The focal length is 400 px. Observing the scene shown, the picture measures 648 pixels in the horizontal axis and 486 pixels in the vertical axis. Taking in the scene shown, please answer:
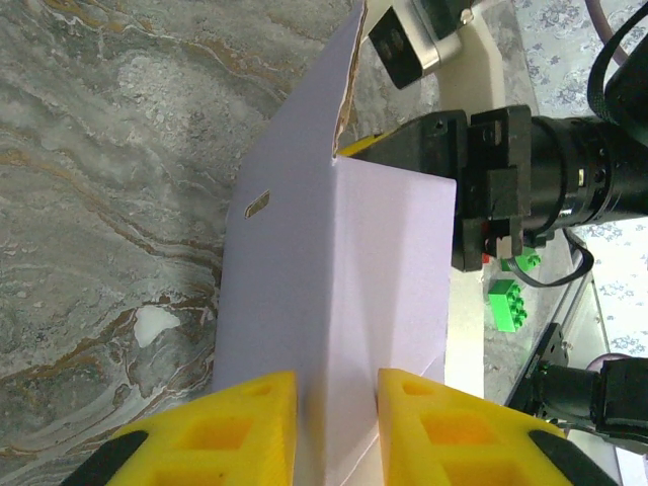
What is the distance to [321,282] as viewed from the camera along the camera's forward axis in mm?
92

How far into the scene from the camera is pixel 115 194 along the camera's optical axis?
0.183 m

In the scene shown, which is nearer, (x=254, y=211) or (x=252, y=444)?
(x=252, y=444)

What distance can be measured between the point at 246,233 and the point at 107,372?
0.293 feet

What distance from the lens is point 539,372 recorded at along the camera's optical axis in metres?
0.480

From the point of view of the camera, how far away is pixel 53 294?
16.4cm

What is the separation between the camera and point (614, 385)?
0.410 m

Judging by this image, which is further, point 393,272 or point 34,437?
point 34,437

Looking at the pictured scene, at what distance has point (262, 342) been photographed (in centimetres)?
12.6

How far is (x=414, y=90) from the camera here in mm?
355

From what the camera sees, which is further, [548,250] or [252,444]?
[548,250]

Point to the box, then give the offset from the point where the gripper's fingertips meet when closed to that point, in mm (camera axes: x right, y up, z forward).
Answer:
[344, 263], offset (2, 30, -3)

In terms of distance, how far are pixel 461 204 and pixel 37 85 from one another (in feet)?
0.608

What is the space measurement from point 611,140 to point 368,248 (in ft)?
0.523

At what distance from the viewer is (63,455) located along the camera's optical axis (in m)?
0.163

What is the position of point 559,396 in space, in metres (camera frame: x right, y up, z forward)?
(0.264, -0.175, 0.450)

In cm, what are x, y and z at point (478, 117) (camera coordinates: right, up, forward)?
(6.2, 5.2, 16.4)

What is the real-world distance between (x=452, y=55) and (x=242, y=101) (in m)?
0.120
